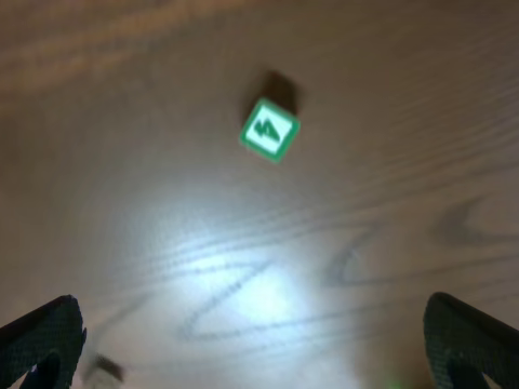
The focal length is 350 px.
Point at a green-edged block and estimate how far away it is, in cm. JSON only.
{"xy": [270, 129], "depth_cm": 22.0}
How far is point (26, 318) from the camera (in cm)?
7.9
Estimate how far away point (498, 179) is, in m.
0.252
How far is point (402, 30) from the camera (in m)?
0.226
